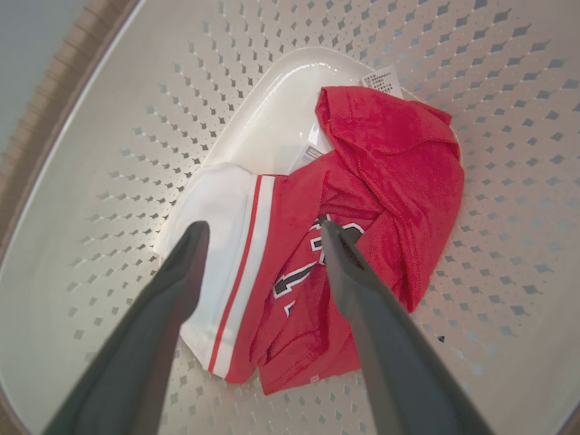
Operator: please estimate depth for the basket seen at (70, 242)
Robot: Close to 15.4 cm.
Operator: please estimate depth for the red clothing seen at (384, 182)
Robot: Close to 20.8 cm.
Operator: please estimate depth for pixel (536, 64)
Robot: Close to 15.5 cm.
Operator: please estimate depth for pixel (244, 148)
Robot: Close to 24.8 cm.
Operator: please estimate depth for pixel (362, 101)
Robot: Close to 21.9 cm.
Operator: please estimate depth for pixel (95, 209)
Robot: Close to 16.3 cm.
